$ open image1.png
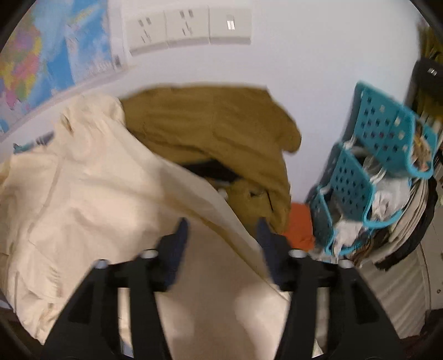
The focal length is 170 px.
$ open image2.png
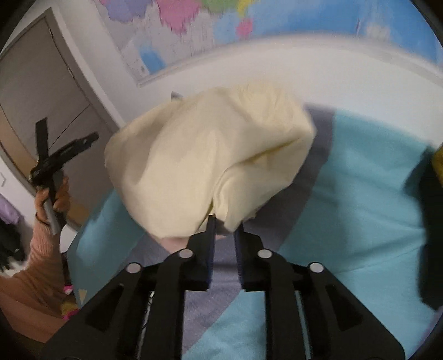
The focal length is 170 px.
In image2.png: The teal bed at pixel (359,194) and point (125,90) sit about 0.836 metres from each other.
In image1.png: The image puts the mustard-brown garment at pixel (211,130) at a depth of 0.253 metres.
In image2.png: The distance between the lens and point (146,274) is 0.067 metres.
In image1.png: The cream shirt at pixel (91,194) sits 0.183 metres from the camera.
